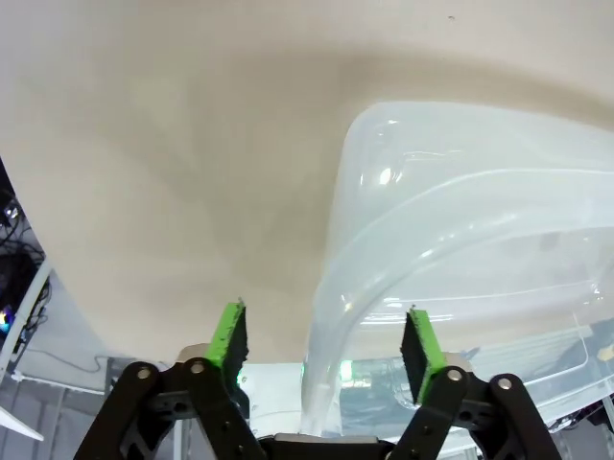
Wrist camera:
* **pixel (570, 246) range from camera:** 20.6 cm
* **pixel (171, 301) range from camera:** 22.4 cm
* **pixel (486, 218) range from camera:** 17.7 cm
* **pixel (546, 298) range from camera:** 24.4 cm
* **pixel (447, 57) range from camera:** 12.6 cm
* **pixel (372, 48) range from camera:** 12.4 cm
